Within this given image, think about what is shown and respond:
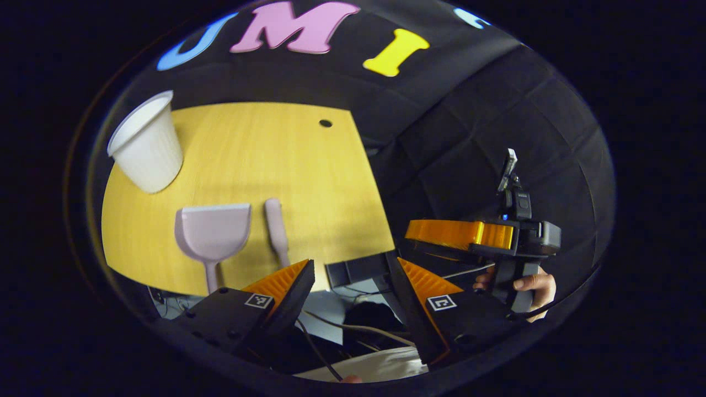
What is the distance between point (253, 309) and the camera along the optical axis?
0.059 m

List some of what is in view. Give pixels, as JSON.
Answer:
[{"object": "white ribbed garbage bin", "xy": [146, 143]}, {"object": "small broom", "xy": [276, 229]}, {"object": "dustpan", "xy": [214, 231]}, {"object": "yellow wooden desktop", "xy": [309, 182]}]

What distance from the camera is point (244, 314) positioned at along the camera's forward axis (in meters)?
0.054

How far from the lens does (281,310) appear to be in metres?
0.068
